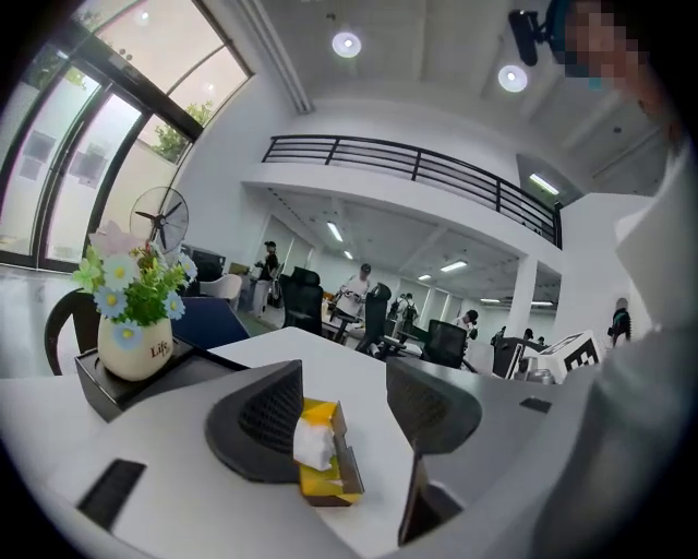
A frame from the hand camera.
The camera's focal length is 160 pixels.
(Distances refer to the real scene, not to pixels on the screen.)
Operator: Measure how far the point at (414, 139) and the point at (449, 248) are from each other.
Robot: Approximately 2.38 m
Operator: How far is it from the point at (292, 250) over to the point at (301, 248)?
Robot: Approximately 0.38 m
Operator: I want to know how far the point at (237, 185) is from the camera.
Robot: Approximately 2.62 m
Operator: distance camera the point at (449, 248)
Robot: Approximately 3.31 m
